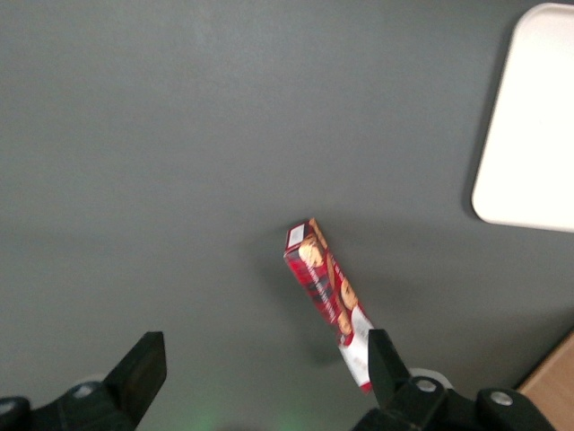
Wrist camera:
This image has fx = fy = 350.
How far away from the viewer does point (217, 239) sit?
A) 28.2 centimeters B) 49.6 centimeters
B) 49.6 centimeters
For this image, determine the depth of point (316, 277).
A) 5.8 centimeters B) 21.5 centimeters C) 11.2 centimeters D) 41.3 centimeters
D) 41.3 centimeters
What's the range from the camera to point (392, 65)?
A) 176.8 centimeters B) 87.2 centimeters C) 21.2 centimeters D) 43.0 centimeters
D) 43.0 centimeters
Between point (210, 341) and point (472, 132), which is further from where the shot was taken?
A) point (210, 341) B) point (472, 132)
A) point (210, 341)
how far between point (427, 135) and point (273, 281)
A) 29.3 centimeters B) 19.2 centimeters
A) 29.3 centimeters
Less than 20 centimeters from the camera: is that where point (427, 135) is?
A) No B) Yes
A) No
